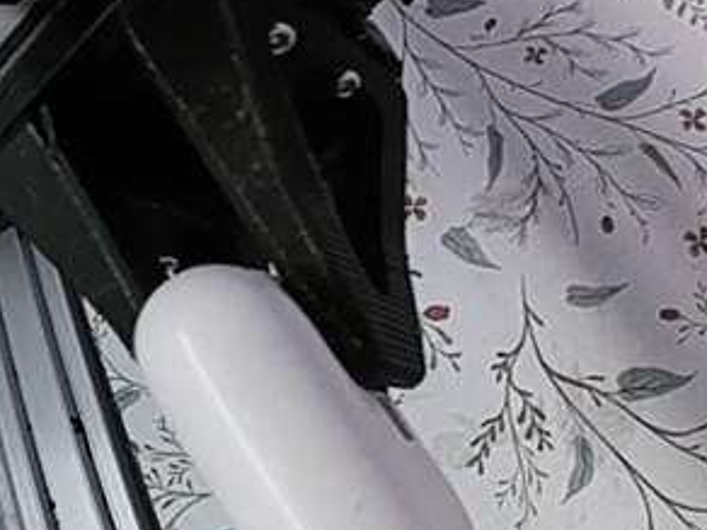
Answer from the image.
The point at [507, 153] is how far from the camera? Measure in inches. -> approx. 15.1 inches
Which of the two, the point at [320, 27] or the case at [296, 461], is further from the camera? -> the point at [320, 27]
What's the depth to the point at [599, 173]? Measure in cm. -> approx. 36.4 centimetres
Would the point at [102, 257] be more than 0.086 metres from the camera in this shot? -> yes
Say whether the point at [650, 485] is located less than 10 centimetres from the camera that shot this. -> no
